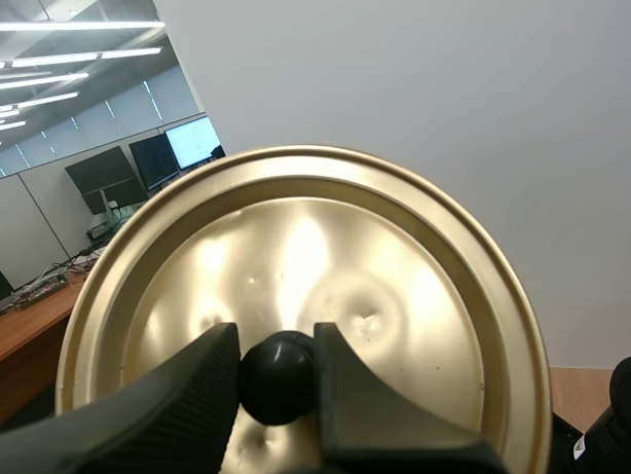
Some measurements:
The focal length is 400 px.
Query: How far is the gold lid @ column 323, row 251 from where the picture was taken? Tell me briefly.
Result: Roughly 15.1 cm.
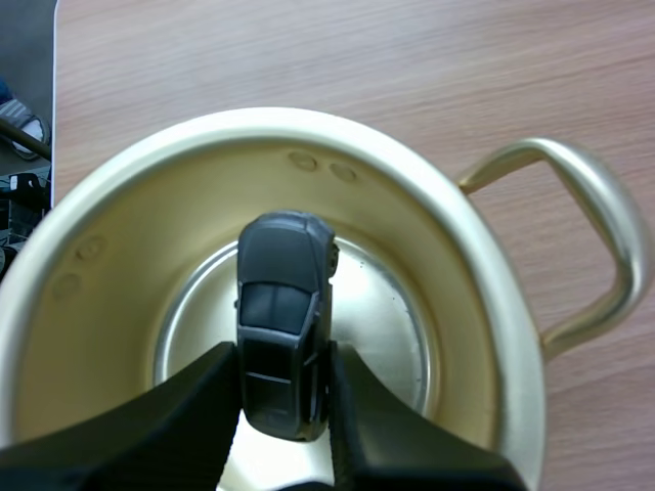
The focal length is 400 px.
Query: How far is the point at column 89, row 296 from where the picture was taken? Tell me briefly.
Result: Roughly 14.7 cm.
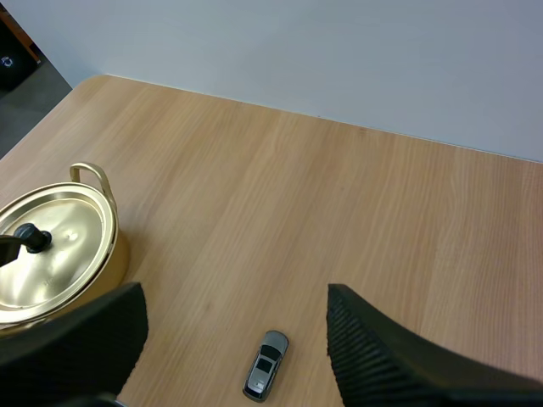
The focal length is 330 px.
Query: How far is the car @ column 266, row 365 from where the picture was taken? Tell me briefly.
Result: Roughly 32.4 cm.
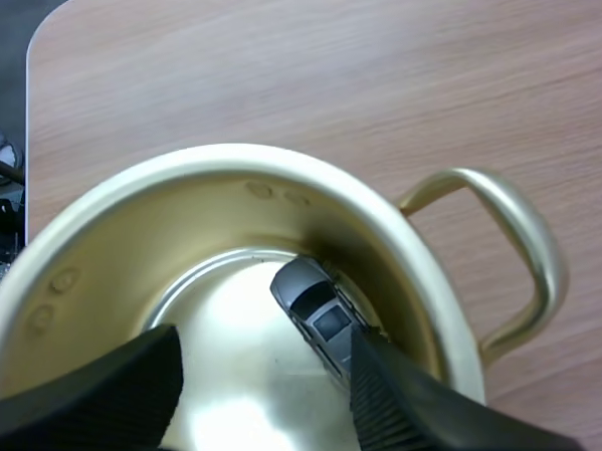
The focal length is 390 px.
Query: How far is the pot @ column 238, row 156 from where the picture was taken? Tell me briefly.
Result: Roughly 13.7 cm.
